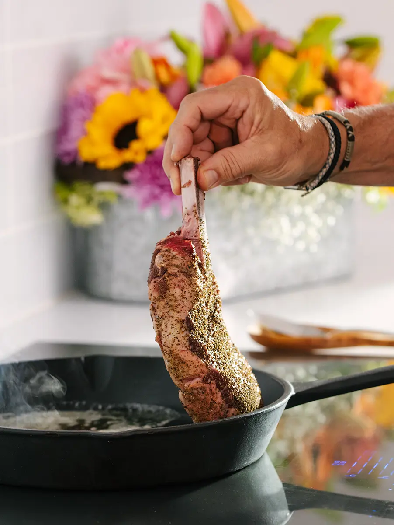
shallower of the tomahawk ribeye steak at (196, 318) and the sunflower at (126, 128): tomahawk ribeye steak
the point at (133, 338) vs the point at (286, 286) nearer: point at (133, 338)
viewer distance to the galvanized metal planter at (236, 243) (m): 1.7
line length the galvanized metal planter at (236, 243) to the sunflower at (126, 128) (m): 0.2
